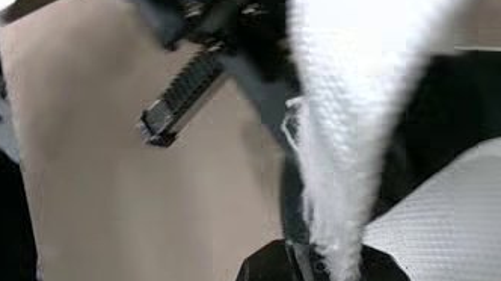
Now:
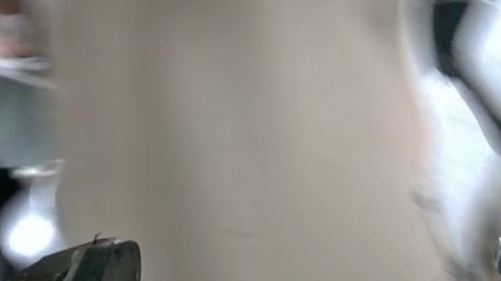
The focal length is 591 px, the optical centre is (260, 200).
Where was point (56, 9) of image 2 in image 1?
[30, 178]
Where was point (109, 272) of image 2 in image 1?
on the gripper
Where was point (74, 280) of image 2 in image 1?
on the gripper
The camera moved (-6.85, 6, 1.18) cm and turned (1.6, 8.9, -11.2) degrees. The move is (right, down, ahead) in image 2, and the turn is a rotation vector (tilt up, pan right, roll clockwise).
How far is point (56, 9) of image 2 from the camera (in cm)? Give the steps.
Match in image 1: (30, 178)
Lens distortion: small
With the camera's turn undone = (30, 178) rotated by (-1.6, -8.9, 11.2) degrees = (-74, 136)
Shift in x = -74 - 56 = -130 px
Pixels from centre = -74 - 260 = -334 px
Depth = (focal length · move right - pixels from centre · move ahead) / shift = (591 · (-6.85) - (-334) · 1.18) / (-130) = (-4048.35 - (-394.12)) / (-130) = -3654.23 / (-130) = 28.1 cm
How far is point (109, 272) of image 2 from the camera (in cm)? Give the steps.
Match in image 1: it moves with the camera, so can't triangulate
Depth by eye ≈ 8.1 cm
